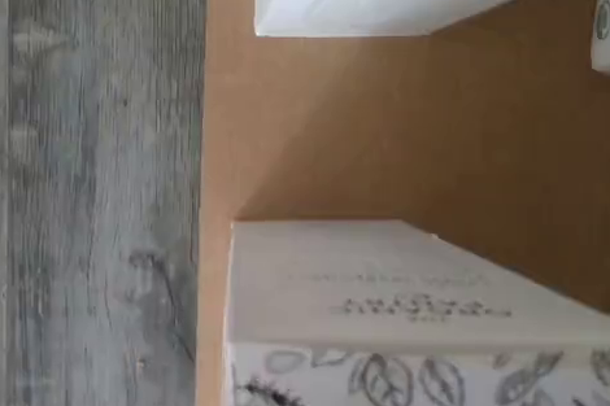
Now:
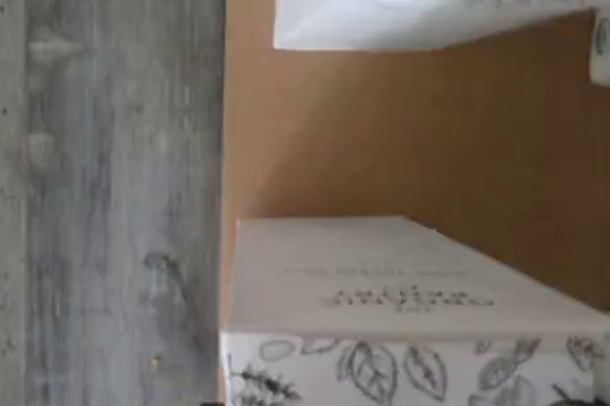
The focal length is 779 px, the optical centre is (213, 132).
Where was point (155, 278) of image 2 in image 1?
[140, 277]
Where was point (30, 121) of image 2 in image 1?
[13, 114]
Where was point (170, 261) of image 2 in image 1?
[156, 259]
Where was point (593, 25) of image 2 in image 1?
[595, 8]
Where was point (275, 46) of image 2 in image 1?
[257, 33]
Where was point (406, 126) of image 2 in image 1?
[395, 117]
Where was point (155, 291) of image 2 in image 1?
[140, 290]
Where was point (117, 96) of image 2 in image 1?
[102, 89]
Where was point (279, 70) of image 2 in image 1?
[261, 59]
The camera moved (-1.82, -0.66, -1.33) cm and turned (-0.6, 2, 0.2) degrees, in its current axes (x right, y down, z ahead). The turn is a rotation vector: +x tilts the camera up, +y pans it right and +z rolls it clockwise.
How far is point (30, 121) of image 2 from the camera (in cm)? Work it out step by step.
In image 1: (13, 114)
Lens distortion: small
Without the rotation = (13, 114) rotated by (0.6, -2, -0.2) degrees = (-16, 106)
Shift in x = -16 - 30 = -46 px
Pixels from centre = -16 - 213 = -229 px
Depth = (focal length * move right - pixels from centre * move ahead) / shift = (779 * (-1.82) - (-229) * (-1.33)) / (-46) = (-1417.78 - 304.57) / (-46) = -1722.35 / (-46) = 37.4 cm
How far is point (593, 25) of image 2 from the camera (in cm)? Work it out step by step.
In image 1: (595, 8)
Lens distortion: small
Without the rotation = (595, 8) rotated by (0.6, -2, -0.2) degrees = (562, 0)
Shift in x = 562 - 593 = -31 px
Pixels from centre = 562 - 213 = 349 px
Depth = (focal length * move right - pixels from centre * move ahead) / shift = (779 * (-1.82) - 349 * (-1.33)) / (-31) = (-1417.78 - (-464.17)) / (-31) = -953.61 / (-31) = 30.8 cm
